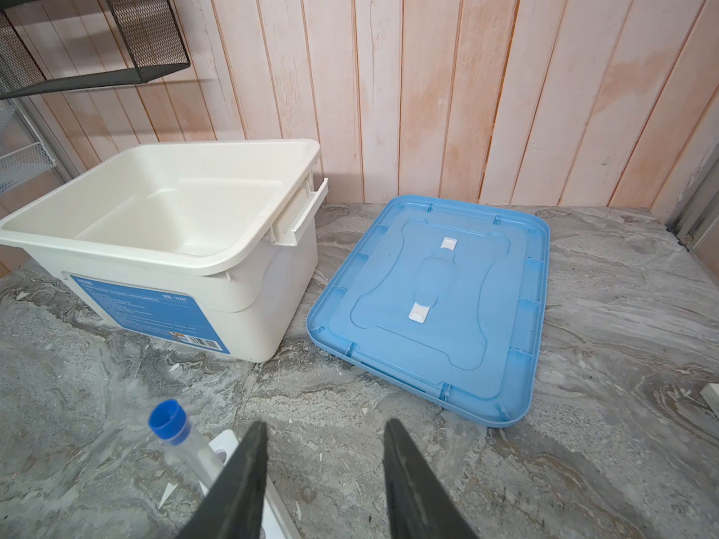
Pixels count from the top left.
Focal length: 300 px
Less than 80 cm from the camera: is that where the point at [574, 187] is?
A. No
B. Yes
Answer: B
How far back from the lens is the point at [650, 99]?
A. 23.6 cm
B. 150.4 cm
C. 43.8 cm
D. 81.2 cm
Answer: C
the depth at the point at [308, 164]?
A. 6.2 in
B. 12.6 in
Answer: B
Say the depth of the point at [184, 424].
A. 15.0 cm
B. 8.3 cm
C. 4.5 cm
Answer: A
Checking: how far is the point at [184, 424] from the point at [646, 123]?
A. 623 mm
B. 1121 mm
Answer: A
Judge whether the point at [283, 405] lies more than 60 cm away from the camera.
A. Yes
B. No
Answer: B
